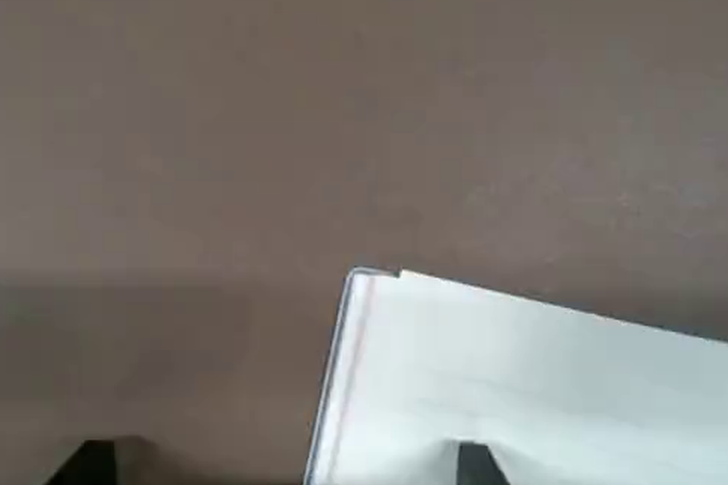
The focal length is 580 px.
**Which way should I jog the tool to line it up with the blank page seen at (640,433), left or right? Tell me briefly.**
Confirmed: right.

